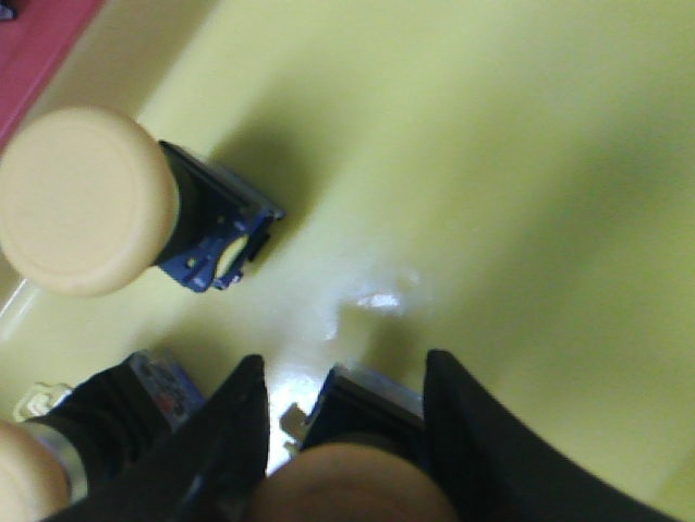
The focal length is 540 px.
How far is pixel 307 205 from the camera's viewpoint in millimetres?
177

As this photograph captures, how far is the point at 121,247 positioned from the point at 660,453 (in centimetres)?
15.5

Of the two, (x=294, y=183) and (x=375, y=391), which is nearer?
(x=375, y=391)

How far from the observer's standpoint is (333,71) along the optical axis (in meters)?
0.18

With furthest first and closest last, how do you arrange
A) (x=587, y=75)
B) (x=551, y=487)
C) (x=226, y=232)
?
(x=587, y=75) > (x=226, y=232) > (x=551, y=487)

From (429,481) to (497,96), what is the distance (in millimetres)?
119

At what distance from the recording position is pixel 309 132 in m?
0.18

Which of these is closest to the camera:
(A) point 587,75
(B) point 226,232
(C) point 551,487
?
(C) point 551,487

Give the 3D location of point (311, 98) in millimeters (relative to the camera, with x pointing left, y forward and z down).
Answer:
(12, 177, -54)

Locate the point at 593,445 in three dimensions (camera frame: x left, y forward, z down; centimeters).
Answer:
(-7.2, 16.1, 5.4)

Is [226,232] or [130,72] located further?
[130,72]

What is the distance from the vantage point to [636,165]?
15.9cm

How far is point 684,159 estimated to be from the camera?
0.16 meters

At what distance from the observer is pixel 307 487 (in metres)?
0.10

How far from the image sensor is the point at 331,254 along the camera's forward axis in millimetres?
176

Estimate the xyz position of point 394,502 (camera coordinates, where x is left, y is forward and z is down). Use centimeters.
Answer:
(-0.8, 9.3, 4.1)

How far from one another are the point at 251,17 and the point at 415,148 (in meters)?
0.07

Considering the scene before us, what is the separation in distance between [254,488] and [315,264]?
92 mm

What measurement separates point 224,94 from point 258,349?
0.286 ft

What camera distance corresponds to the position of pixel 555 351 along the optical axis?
0.534 ft

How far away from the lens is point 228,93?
18.2 cm

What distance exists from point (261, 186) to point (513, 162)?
3.21 inches
